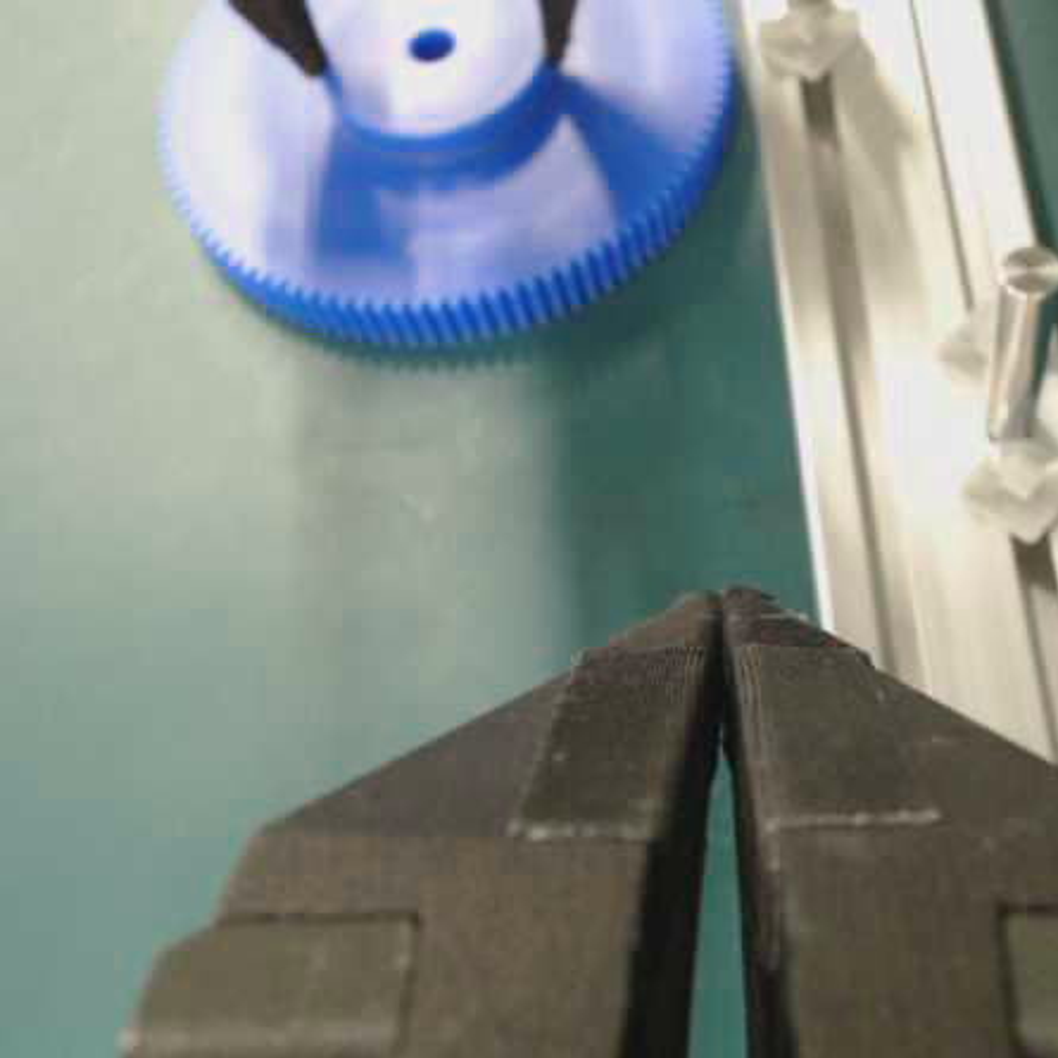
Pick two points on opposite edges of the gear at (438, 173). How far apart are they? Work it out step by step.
True span ≈ 13.7 cm
Opposite edges: (165, 173), (709, 173)
Span in pixels = 709 - 165 = 544 px
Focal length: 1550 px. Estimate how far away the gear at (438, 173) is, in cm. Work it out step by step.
Depth = focal length × true span / span in pixels = 1550 × 13.7 / 544 = 39.0 cm
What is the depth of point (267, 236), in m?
0.372
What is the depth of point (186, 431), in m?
0.366
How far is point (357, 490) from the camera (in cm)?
35.6
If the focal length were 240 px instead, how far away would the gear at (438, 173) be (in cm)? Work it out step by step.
Depth = focal length × true span / span in pixels = 240 × 13.7 / 544 = 6.0 cm
